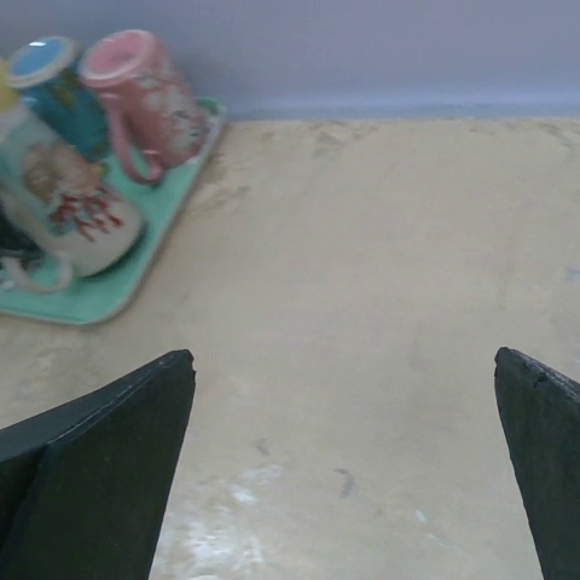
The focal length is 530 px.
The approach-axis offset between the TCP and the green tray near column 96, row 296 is 27 centimetres.
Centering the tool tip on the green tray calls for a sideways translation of 24 centimetres to the left.
